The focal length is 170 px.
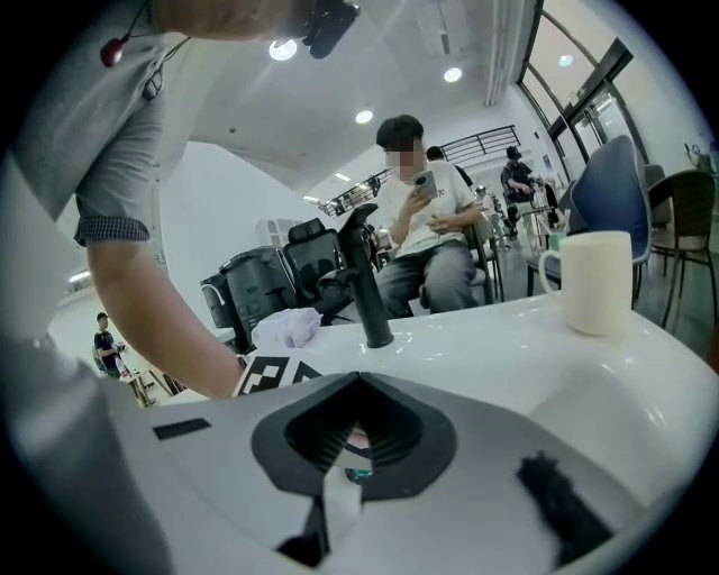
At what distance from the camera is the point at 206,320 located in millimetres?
1200

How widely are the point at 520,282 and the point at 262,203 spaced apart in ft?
13.555

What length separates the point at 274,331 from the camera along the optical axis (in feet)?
1.112

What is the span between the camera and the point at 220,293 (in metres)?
1.563

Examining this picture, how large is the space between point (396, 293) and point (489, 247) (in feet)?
3.175

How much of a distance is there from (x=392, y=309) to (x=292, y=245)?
4.167 feet

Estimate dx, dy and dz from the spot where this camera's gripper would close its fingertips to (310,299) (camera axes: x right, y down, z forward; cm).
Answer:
(-44.9, 3.9, 135.2)

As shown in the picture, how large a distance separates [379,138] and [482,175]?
5734 mm

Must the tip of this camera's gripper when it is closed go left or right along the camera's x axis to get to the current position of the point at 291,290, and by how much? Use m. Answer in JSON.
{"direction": "left", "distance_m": 0.606}

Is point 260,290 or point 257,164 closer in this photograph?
point 260,290

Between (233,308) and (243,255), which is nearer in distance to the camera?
(243,255)

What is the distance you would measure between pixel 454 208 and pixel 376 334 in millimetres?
737

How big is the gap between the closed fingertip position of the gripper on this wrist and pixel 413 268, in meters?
0.593

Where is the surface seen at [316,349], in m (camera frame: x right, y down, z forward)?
(-0.095, 0.126, 0.331)

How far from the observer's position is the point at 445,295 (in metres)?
0.428

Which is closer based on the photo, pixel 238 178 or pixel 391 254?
pixel 391 254

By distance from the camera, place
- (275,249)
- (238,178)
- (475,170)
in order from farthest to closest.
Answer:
1. (475,170)
2. (238,178)
3. (275,249)

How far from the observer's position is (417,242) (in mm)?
744

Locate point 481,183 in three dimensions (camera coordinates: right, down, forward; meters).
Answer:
(3.957, -3.507, 4.410)

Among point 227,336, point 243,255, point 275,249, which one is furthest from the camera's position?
point 275,249

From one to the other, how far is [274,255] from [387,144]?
4.297 feet

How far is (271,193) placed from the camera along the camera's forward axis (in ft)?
9.662

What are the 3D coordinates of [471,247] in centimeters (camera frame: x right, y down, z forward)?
(52.8, -20.1, 72.8)

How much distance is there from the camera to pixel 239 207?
2.337 metres

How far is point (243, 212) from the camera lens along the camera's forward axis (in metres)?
2.395

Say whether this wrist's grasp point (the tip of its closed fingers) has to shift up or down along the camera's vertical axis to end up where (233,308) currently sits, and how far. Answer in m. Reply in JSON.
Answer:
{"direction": "down", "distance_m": 0.164}

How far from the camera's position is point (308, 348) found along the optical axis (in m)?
0.348
